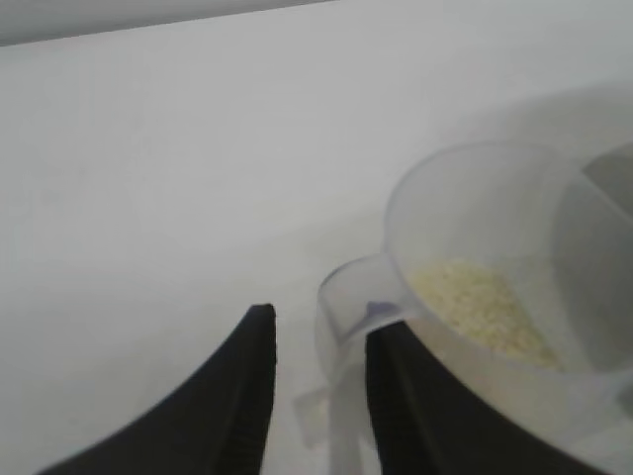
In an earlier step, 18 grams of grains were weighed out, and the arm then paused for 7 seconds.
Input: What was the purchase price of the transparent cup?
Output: The photograph cannot show this.
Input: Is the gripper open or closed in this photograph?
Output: Partly open
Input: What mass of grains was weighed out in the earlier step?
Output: 18 grams
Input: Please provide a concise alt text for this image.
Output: Two dark gripper fingers are positioned near the handle of a clear cup containing pale yellow grains, above a white surface.
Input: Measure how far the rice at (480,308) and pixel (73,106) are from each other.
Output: 241 millimeters
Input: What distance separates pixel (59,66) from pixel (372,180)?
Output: 212 millimeters
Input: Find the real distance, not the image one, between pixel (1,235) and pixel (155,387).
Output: 106 millimeters
